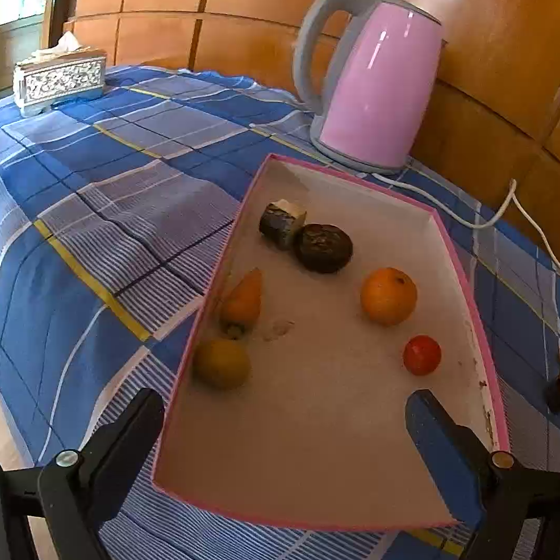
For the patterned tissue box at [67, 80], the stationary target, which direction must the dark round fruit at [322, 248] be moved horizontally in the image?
Left

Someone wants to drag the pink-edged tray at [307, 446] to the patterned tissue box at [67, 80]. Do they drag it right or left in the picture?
Left

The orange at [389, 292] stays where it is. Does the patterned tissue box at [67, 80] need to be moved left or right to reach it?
Right

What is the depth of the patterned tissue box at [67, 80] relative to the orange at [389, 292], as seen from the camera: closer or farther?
Farther

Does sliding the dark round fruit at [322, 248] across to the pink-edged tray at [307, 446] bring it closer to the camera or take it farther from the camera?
Closer

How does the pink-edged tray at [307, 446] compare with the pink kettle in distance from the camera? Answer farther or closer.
Closer

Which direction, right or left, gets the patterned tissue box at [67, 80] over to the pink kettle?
Right

